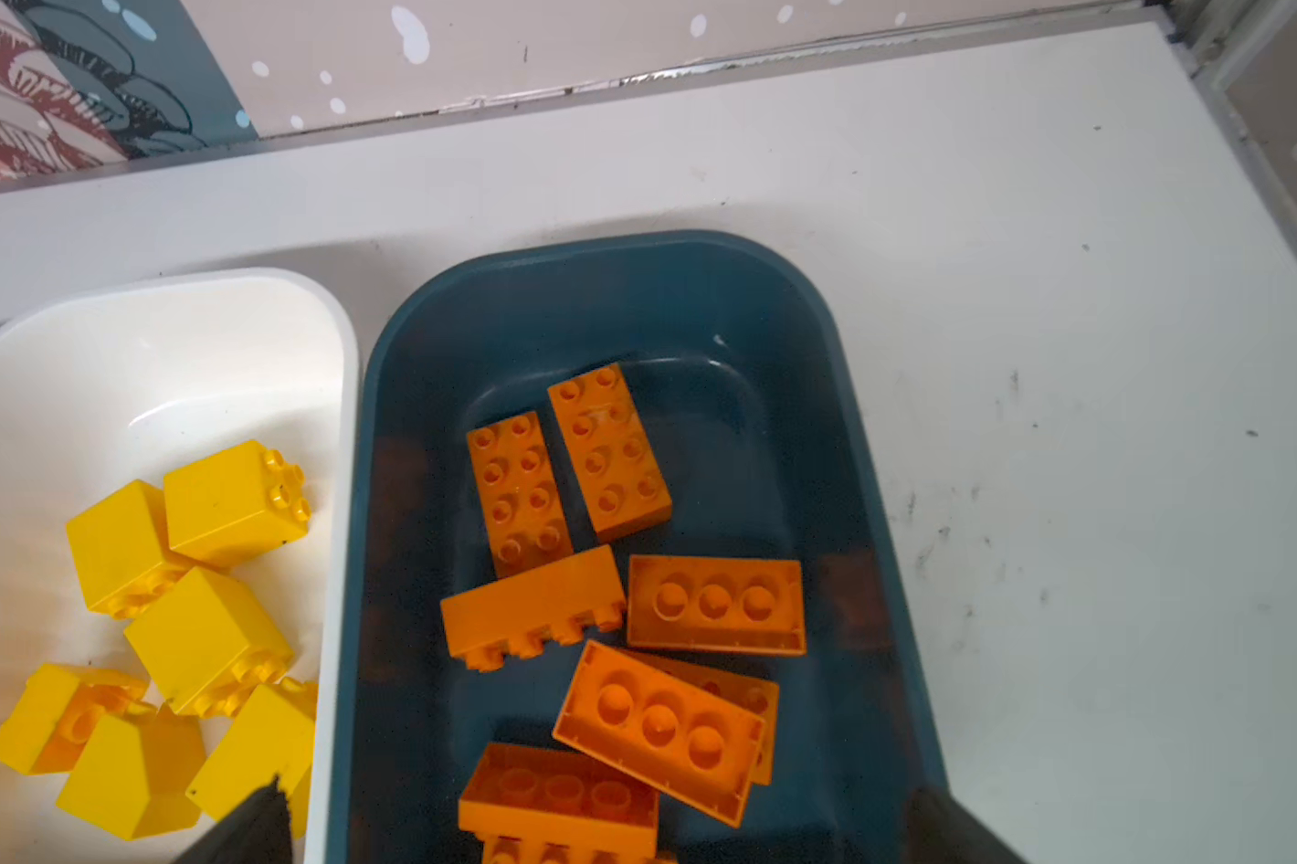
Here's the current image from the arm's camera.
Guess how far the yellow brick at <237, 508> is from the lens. I'd say 9 in.
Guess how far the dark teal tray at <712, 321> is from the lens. I'd say 10 in.
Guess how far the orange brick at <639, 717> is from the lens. I'd say 8 in.
